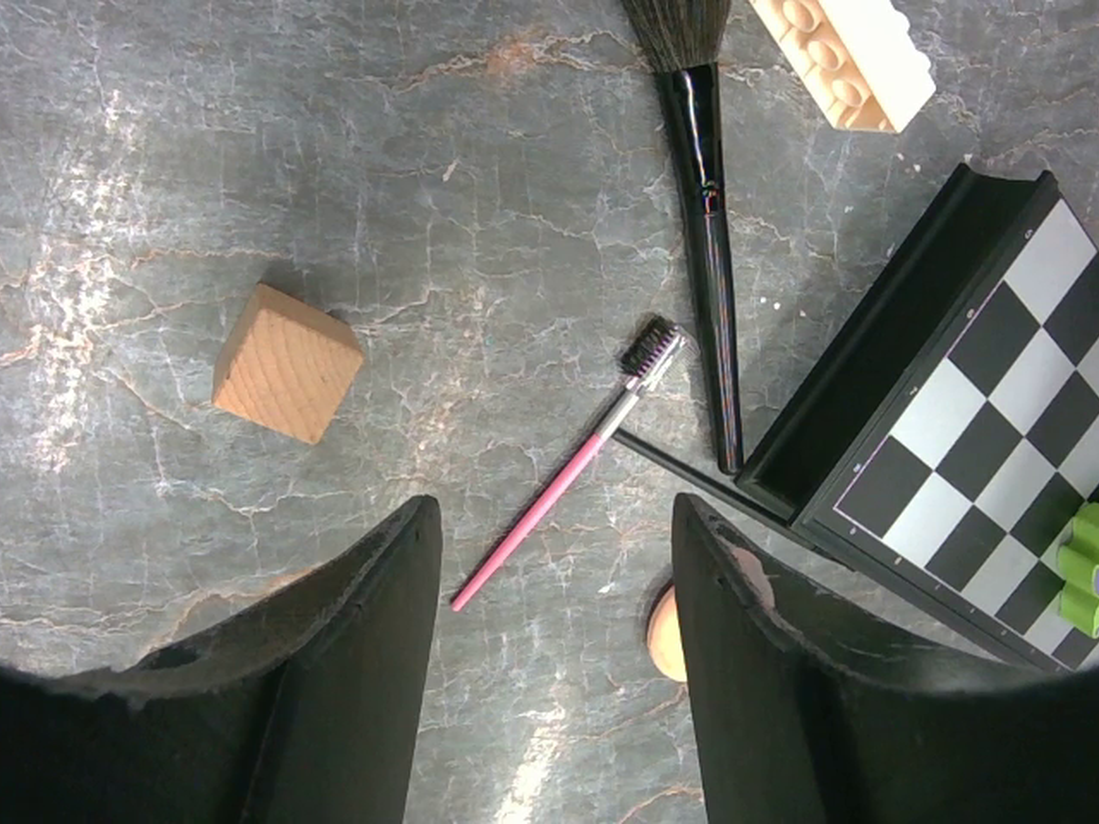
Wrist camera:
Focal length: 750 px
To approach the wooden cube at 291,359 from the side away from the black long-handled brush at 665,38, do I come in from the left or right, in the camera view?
left
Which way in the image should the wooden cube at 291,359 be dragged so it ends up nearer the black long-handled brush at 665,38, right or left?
right
